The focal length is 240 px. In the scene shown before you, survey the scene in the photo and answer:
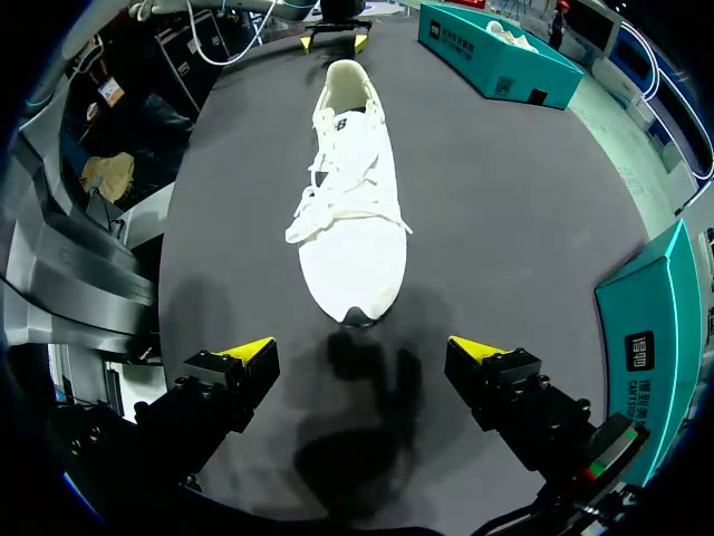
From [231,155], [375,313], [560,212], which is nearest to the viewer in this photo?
[375,313]

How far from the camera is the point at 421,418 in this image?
18.9 cm

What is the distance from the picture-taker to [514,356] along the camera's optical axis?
69 mm

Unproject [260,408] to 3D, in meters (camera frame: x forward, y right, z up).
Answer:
(0.198, -0.109, -0.162)

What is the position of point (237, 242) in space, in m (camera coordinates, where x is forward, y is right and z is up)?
(0.267, -0.156, 0.018)

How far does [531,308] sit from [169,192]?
0.99 metres

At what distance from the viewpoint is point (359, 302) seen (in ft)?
0.55

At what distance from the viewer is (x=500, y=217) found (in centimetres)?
25.8

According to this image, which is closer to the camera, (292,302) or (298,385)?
(298,385)

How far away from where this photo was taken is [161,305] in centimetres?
24.3

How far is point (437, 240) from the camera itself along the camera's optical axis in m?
0.25

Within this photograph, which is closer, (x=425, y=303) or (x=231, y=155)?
(x=425, y=303)

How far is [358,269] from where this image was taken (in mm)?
169

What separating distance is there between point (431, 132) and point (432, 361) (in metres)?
0.31

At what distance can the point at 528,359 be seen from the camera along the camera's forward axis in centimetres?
6.5

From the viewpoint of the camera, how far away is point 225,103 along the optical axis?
1.307ft

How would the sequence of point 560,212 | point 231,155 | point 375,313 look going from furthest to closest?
point 231,155 > point 560,212 > point 375,313

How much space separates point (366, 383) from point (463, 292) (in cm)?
13.6

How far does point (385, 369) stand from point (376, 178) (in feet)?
0.57

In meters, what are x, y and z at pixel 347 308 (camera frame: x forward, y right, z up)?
(0.168, -0.010, -0.038)

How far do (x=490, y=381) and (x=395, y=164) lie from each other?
0.28m

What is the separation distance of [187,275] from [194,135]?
0.33 metres

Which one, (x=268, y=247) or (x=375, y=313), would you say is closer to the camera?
(x=375, y=313)
